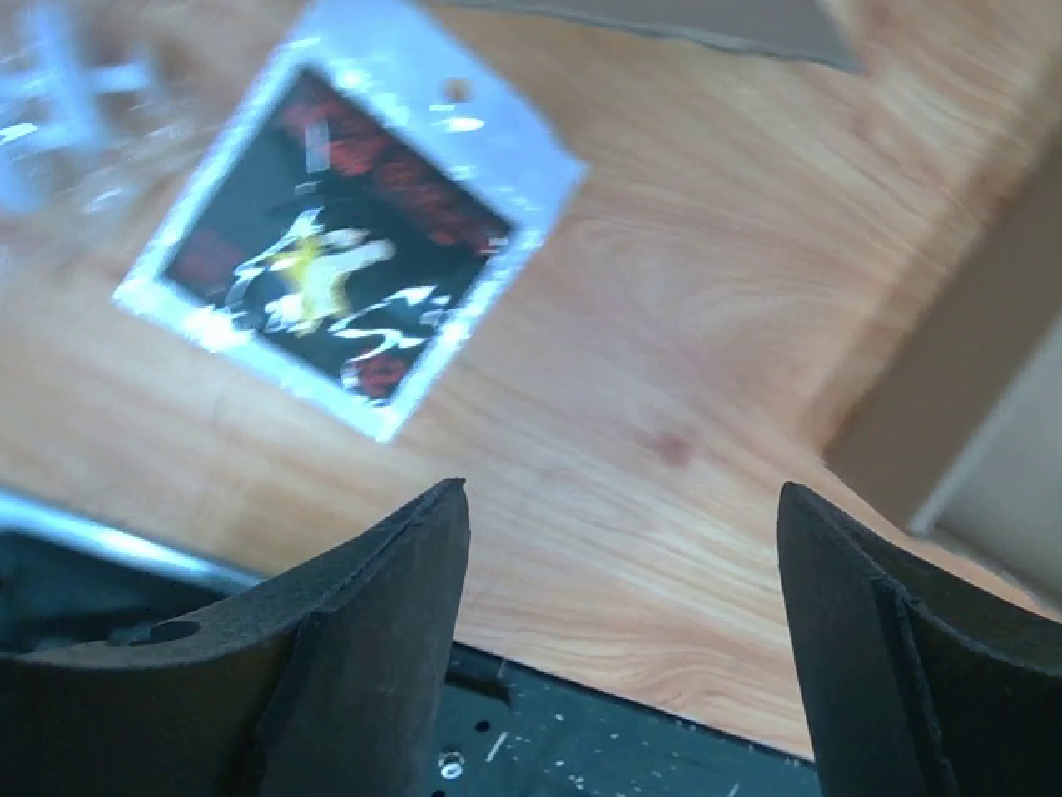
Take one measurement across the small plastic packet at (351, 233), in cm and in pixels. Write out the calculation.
Physical size ~ 12.5 cm
Edges: (260, 372), (471, 53)
Apparent size = sqrt((471 - 260)**2 + (372 - 53)**2) = 382 px
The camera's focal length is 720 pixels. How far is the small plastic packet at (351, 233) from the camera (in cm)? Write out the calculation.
Depth = focal length * physical size / apparent size = 720 * 12.5 / 382 = 23.6 cm
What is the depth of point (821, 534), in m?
0.116
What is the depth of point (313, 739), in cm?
7.5
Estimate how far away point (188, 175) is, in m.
0.215
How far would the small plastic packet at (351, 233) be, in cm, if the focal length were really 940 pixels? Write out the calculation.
Depth = focal length * physical size / apparent size = 940 * 12.5 / 382 = 30.8 cm
